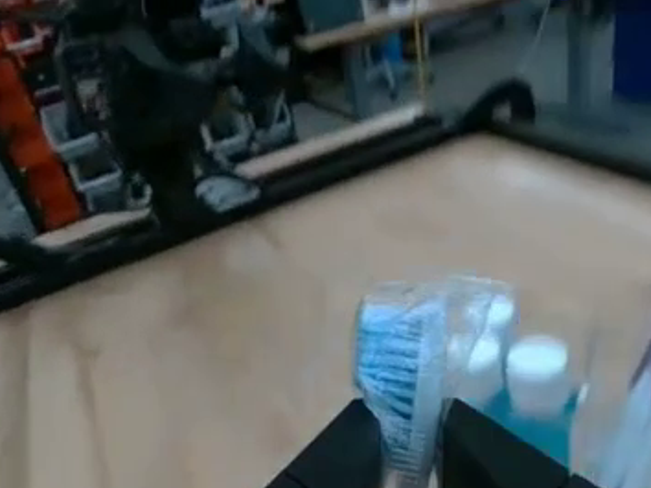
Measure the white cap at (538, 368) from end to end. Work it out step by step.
Physical size ≈ 3.0 cm
Endpoints: (538, 336), (538, 413)
Apparent size = 413 − 336 = 77 px
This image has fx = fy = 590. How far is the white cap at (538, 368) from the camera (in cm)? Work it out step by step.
Distance from the camera = focal length × physical size ÷ apparent size = 590 × 3.0 ÷ 77 = 23.0 cm
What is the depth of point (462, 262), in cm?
48.1
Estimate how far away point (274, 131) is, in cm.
220.1
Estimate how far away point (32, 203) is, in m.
2.403
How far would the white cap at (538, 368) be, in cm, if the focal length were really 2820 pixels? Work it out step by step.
Distance from the camera = focal length × physical size ÷ apparent size = 2820 × 3.0 ÷ 77 = 109.9 cm
